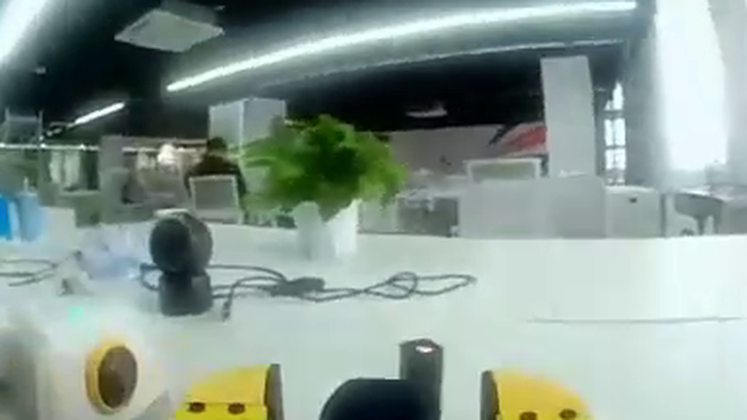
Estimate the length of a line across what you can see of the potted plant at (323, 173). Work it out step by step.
Actual size ~ 25.3 cm
Opposite edges: (286, 212), (365, 132)
Apparent size = sqrt((365 - 286)**2 + (212 - 132)**2) = 112 px
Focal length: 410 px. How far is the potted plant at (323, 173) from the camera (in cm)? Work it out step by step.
Depth = focal length * actual size / apparent size = 410 * 25.3 / 112 = 92.6 cm
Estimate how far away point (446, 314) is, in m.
0.537
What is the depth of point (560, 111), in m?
4.988
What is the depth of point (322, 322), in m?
0.509
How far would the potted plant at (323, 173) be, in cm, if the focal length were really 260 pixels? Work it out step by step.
Depth = focal length * actual size / apparent size = 260 * 25.3 / 112 = 58.7 cm
